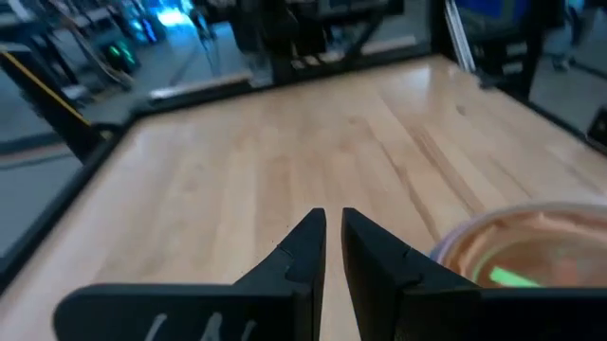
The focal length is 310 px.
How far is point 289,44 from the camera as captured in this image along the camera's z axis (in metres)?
0.676

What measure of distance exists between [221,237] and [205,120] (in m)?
0.350

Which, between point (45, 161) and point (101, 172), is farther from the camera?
point (45, 161)

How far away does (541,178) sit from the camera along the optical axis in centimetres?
33.8

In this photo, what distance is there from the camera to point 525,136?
39.9 cm

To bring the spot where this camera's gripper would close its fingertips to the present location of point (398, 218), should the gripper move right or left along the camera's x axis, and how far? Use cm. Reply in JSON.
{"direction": "right", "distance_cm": 9.1}

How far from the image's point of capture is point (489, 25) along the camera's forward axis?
693mm

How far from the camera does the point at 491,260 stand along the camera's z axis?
236 millimetres

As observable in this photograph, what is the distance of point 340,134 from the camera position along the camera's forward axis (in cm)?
48.9

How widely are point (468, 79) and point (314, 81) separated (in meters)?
0.310

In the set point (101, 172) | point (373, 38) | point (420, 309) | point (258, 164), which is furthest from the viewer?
point (373, 38)

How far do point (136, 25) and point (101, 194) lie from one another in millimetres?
4423

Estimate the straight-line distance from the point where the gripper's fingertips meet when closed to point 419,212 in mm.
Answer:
253

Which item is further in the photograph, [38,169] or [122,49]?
[122,49]

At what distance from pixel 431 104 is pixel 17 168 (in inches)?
129.81

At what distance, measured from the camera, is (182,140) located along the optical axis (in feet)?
1.906

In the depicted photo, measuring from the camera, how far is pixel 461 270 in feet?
0.762

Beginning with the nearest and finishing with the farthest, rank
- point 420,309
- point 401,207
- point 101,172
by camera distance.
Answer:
point 420,309 → point 401,207 → point 101,172

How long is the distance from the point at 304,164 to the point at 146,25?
4585 millimetres

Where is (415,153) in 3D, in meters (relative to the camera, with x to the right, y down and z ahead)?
(0.149, -0.027, 0.415)

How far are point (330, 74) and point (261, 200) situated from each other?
41.6cm

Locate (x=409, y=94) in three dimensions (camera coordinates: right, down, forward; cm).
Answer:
(18.8, -14.5, 55.8)

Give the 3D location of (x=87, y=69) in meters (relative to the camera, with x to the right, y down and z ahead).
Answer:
(-2.520, -1.202, 3.507)

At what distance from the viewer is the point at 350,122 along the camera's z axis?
0.516 metres

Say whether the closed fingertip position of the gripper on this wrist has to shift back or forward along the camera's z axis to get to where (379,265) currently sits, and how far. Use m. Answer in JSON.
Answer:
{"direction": "back", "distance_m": 0.041}

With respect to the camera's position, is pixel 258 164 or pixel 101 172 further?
pixel 101 172

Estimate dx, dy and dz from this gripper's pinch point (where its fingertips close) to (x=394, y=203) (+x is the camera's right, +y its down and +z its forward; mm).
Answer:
(91, 15, 243)
